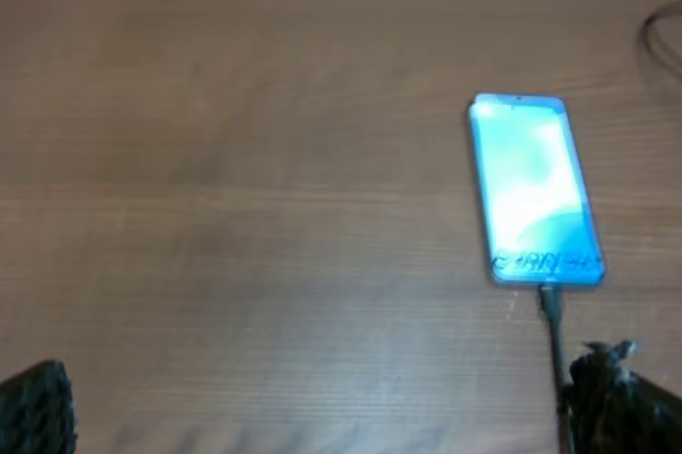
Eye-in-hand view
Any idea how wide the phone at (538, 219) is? My estimate is 7.9 cm.
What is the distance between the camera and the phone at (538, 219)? Looks like 34.1 cm.
